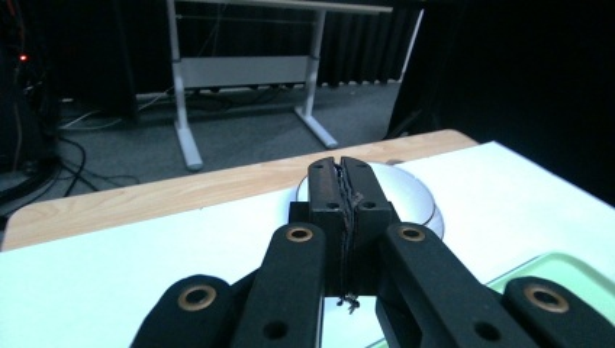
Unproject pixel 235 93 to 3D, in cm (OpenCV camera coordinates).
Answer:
(-50.7, -57.0, 221.7)

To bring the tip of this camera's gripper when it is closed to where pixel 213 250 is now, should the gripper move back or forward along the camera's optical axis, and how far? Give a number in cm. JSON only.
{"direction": "forward", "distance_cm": 22.6}

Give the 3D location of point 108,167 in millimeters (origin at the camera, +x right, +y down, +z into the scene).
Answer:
(-900, -31, 1410)

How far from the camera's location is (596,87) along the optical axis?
888 mm

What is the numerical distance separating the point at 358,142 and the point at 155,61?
4.188 ft

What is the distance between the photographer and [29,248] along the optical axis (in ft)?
1.022

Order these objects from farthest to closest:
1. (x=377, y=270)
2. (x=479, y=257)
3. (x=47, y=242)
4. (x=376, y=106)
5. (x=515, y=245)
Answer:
(x=376, y=106) > (x=515, y=245) > (x=479, y=257) > (x=47, y=242) > (x=377, y=270)

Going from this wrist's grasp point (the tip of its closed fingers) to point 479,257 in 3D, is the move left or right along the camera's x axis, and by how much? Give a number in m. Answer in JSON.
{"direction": "right", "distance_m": 0.201}

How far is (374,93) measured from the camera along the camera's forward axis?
101.24 inches

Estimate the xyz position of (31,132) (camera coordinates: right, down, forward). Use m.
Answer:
(-1.010, -0.152, 1.140)

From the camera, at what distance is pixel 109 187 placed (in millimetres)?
1298

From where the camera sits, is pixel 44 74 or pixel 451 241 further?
pixel 44 74

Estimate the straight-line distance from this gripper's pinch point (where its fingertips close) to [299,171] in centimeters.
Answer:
40.0

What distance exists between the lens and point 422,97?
1.568 m

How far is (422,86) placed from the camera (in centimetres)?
156.9

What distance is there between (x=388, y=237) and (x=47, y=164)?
1.673 metres

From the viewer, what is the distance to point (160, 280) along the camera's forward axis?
0.302 meters

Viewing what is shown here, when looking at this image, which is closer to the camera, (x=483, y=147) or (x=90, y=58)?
(x=483, y=147)

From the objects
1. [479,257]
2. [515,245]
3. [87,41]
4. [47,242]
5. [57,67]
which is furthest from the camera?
[57,67]

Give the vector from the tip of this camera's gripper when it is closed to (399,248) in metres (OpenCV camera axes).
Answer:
(0.011, 0.009, -0.044)

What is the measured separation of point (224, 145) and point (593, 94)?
147.7 cm

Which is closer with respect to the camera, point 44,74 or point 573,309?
point 573,309

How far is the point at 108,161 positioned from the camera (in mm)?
1441

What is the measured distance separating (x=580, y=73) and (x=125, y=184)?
1.661 m

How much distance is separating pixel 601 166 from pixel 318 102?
164.8 centimetres

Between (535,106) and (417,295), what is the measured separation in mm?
1278

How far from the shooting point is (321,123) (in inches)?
78.53
